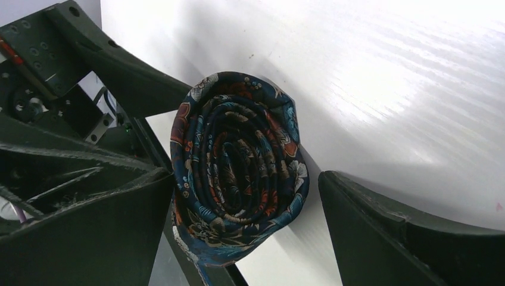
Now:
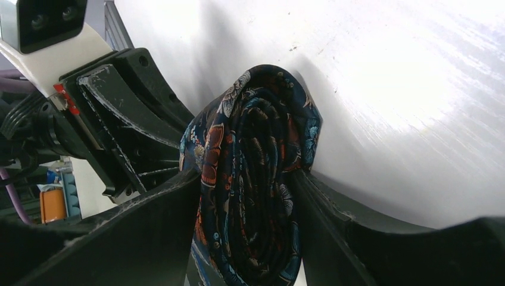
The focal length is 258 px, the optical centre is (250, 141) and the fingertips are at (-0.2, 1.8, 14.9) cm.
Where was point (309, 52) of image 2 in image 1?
[262, 56]
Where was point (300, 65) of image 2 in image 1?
[258, 67]
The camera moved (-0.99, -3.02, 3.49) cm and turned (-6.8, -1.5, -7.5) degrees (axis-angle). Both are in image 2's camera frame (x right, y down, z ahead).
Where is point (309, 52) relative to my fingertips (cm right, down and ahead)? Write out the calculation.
In image 1: (262, 56)
Lens distortion: small
Without the rotation = (262, 56) rotated by (6.8, 1.5, 7.5) degrees = (283, 23)
Parallax in y = 23 - 52 = -29 px
Pixels from centre = 23 - 141 = -118 px
Depth = (focal length · move down - pixels from centre · move ahead) / parallax = (258 · (-3.02) - (-118) · 3.49) / (-29) = (-779.16 - (-411.82)) / (-29) = -367.34 / (-29) = 12.7 cm
Right of the camera = (x - centre x) · depth / focal length = (309 - 250) · 12.7 / 258 = 2.9 cm
Down from the camera = (y - centre y) · depth / focal length = (52 - 141) · 12.7 / 258 = -4.4 cm
From the fingertips = (right, down, depth) - fingertips = (2.9, -4.4, 12.7) - (-0.2, 1.8, 14.9) = (3.1, -6.2, -2.2) cm
Between the fingers? no
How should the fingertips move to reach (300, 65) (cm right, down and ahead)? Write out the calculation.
In image 1: (258, 67)
Lens distortion: small
Without the rotation = (258, 67) rotated by (6.8, 1.5, 7.5) degrees = (277, 35)
Parallax in y = 35 - 65 = -30 px
Pixels from centre = 35 - 141 = -106 px
Depth = (focal length · move down - pixels from centre · move ahead) / parallax = (258 · (-3.02) - (-106) · 3.49) / (-30) = (-779.16 - (-369.94)) / (-30) = -409.22 / (-30) = 13.6 cm
Right of the camera = (x - centre x) · depth / focal length = (300 - 250) · 13.6 / 258 = 2.6 cm
Down from the camera = (y - centre y) · depth / focal length = (65 - 141) · 13.6 / 258 = -4.0 cm
From the fingertips = (right, down, depth) - fingertips = (2.6, -4.0, 13.6) - (-0.2, 1.8, 14.9) = (2.8, -5.8, -1.3) cm
Between the fingers? no
